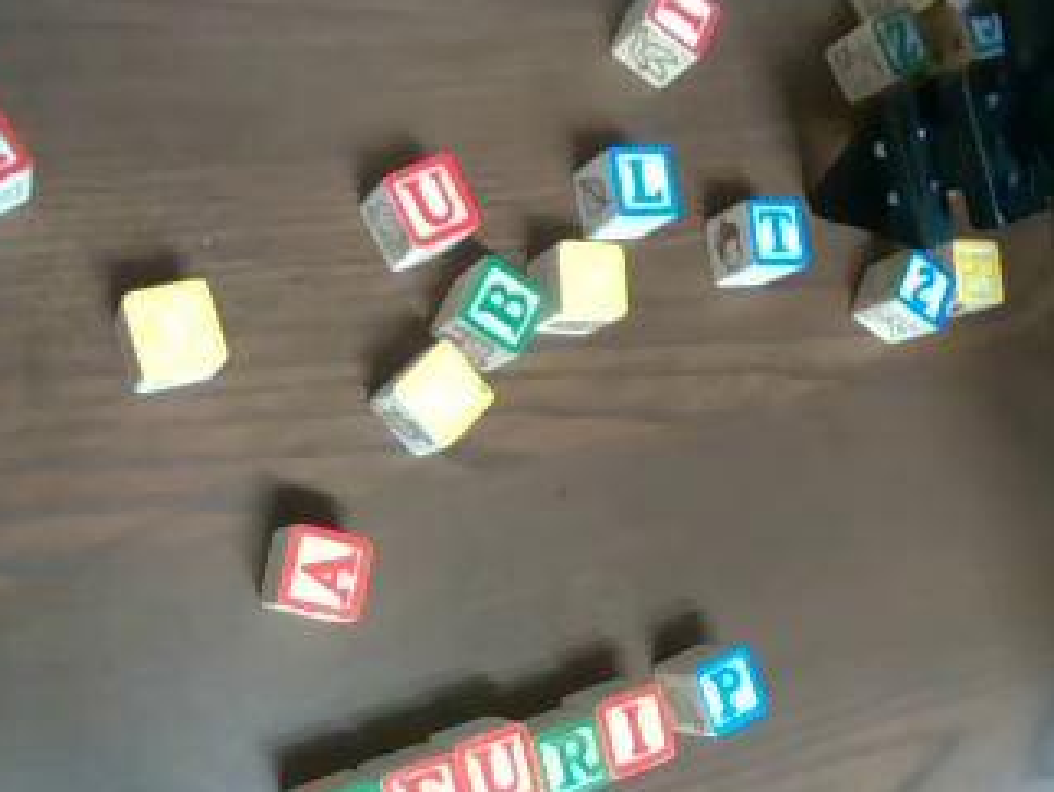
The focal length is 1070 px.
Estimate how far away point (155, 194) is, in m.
0.395
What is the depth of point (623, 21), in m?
0.479
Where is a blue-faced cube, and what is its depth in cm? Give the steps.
Location: (626, 191)
Opposite edges: (578, 202), (677, 182)
Apparent size = √((677 − 578)² + (202 − 182)²) = 101 px
Actual size ≈ 4.2 cm
Depth = focal length × actual size / apparent size = 1070 × 4.2 / 101 = 44.5 cm
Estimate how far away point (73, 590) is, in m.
0.374
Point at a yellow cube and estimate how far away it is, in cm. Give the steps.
Location: (168, 332)
Opposite edges: (157, 284), (182, 383)
Apparent size = √((182 − 157)² + (383 − 284)²) = 102 px
Actual size ≈ 3.4 cm
Depth = focal length × actual size / apparent size = 1070 × 3.4 / 102 = 35.7 cm
